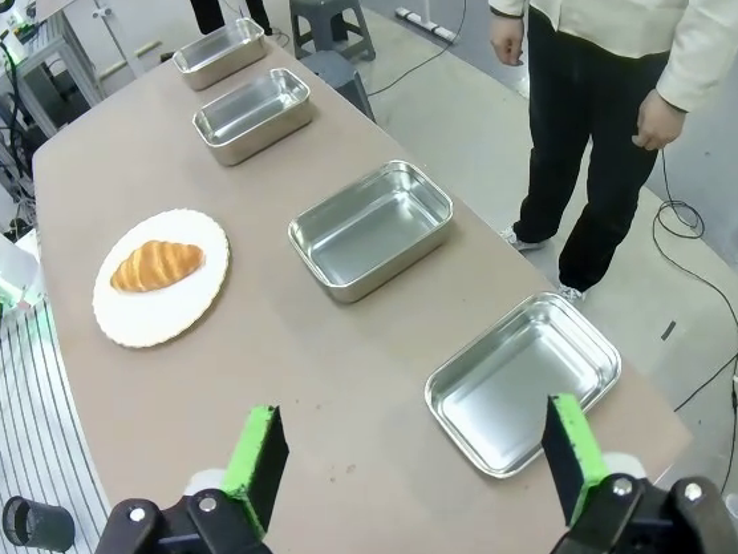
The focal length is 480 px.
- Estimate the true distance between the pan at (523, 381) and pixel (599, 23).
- 63.9 cm
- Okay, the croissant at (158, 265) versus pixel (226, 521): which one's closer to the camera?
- Pixel (226, 521)
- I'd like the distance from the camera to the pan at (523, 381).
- 49.3 cm
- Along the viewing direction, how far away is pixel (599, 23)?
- 69.0 cm
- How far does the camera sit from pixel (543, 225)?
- 147.5 cm
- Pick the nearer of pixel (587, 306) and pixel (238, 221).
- Pixel (238, 221)
